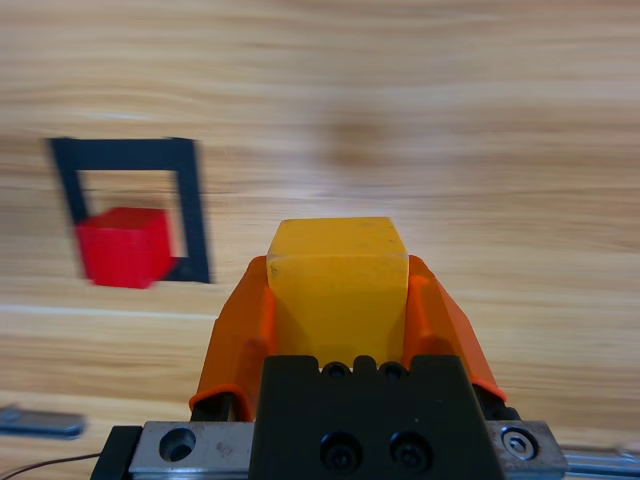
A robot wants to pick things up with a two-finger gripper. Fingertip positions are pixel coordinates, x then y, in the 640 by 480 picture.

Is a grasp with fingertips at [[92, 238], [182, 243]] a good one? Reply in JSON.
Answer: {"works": true}

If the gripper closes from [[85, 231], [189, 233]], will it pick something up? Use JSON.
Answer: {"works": true}

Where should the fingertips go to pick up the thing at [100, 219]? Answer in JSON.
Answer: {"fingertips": [[100, 197], [165, 284]]}

